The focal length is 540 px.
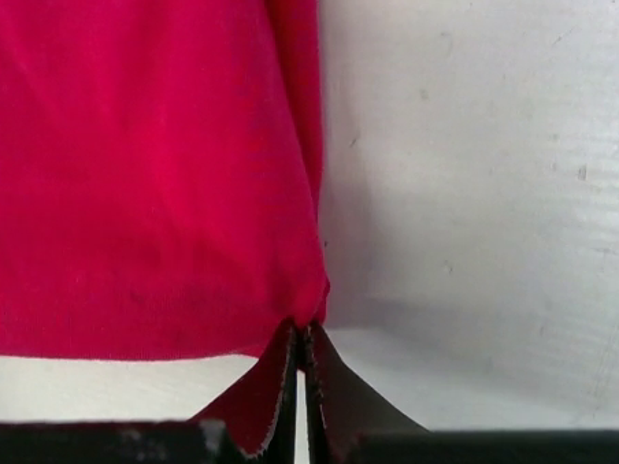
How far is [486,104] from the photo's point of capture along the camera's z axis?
12.6 centimetres

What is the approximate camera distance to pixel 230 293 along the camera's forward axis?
14.6cm

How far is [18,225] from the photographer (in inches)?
6.75

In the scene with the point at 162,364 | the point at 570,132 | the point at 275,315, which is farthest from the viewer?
the point at 162,364

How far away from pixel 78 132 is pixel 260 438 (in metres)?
0.11

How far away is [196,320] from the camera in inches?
6.02

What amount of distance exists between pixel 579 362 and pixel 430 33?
3.62 inches

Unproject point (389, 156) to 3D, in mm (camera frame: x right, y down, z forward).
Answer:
(20, -19, 137)

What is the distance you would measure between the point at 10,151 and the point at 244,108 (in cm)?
8.4

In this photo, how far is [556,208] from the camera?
0.13 metres

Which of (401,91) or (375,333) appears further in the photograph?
(375,333)

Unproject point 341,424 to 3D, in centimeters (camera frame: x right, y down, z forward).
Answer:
(0.5, 2.9, 7.9)

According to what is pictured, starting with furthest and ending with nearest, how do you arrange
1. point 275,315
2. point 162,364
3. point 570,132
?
point 162,364 → point 275,315 → point 570,132

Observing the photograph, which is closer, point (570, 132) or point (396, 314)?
point (570, 132)

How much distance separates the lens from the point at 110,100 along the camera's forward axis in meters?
0.14

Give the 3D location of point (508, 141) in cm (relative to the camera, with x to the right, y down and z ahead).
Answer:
(4.7, -2.1, 12.7)

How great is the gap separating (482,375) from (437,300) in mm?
26

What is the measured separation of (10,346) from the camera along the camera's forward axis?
0.615 feet

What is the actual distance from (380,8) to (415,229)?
5.4cm

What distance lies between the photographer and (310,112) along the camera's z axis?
0.13 m

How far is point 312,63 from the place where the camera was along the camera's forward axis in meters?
0.13

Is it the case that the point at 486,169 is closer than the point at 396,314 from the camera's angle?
Yes

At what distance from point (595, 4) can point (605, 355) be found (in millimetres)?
84
